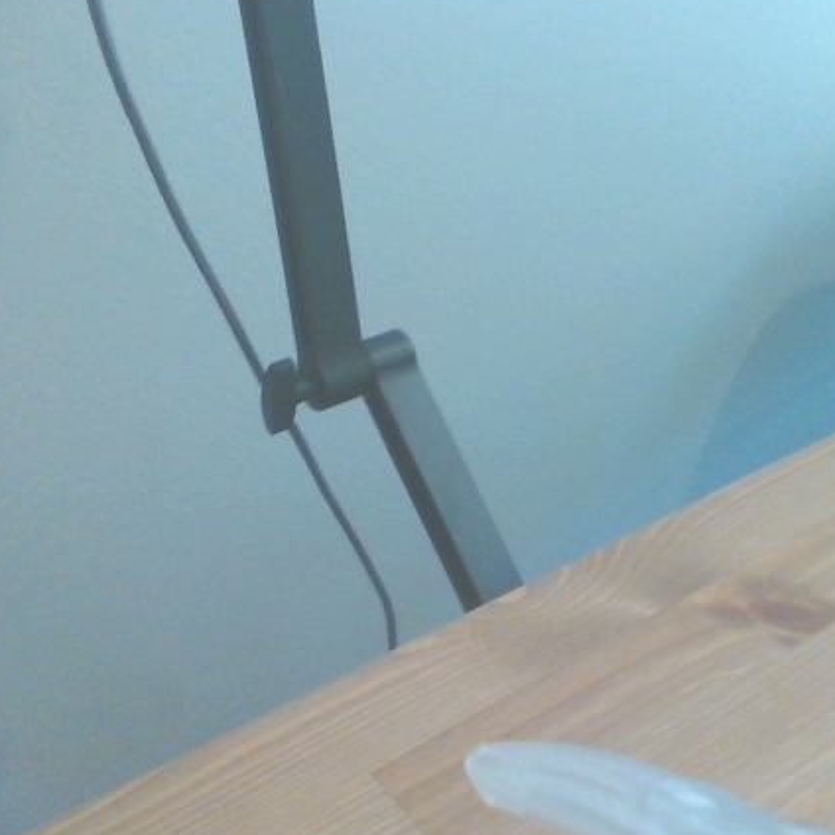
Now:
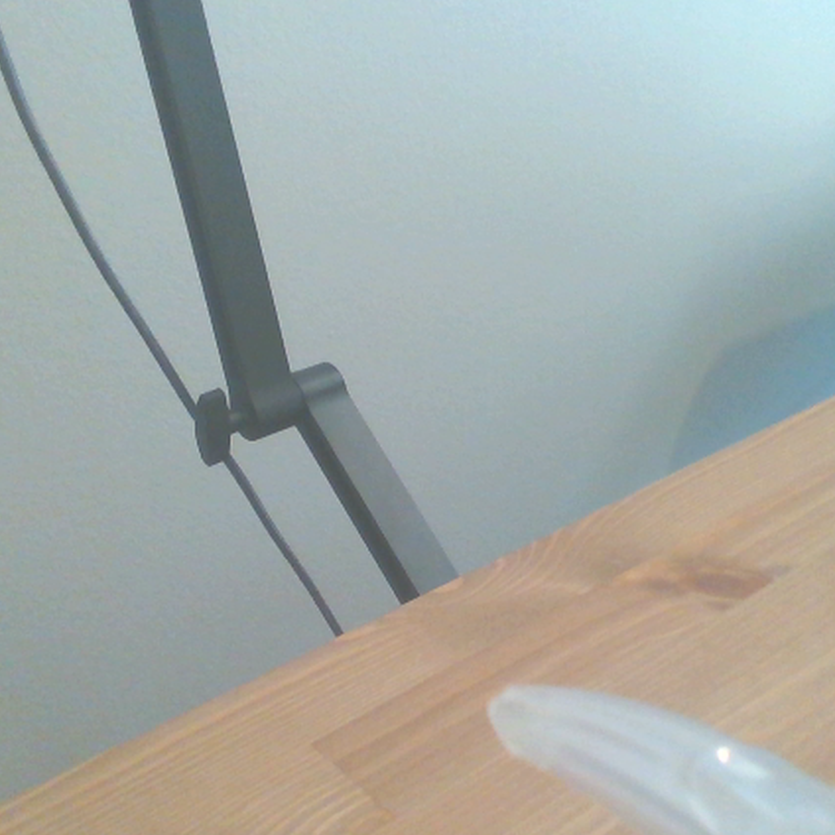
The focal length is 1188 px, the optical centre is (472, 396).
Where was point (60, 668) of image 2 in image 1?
[106, 591]
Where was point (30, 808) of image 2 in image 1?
[92, 824]
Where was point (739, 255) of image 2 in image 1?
[816, 199]
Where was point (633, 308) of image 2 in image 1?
[701, 251]
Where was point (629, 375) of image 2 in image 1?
[689, 318]
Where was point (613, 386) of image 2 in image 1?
[672, 330]
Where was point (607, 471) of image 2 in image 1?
[657, 413]
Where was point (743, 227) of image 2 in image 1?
[823, 171]
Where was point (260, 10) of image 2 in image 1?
out of view
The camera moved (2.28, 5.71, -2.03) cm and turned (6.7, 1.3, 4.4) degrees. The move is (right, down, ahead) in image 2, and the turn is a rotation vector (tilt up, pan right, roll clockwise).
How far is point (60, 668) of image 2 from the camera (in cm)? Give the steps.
Same point in image 1: (106, 591)
Lens distortion: small
Without the rotation = (106, 591) rotated by (-6.7, -1.3, -4.4) degrees = (88, 769)
Shift in y = 769 − 668 = 101 px
Pixels from centre = 769 − 396 = 373 px
Depth = (focal length × move down − pixels from centre × move ahead) ÷ shift = (1188 × 5.71 − 373 × (-2.03)) ÷ 101 = (6783.48 − (-757.19)) ÷ 101 = 7540.67 ÷ 101 = 74.7 cm
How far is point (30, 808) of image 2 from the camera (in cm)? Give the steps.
Same point in image 1: (92, 824)
Lens distortion: small
Without the rotation = (92, 824) rotated by (-6.7, -1.3, -4.4) degrees = (83, 1024)
Shift in y = 1024 − 808 = 216 px
Pixels from centre = 1024 − 396 = 628 px
Depth = (focal length × move down − pixels from centre × move ahead) ÷ shift = (1188 × 5.71 − 628 × (-2.03)) ÷ 216 = (6783.48 − (-1274.84)) ÷ 216 = 8058.32 ÷ 216 = 37.3 cm
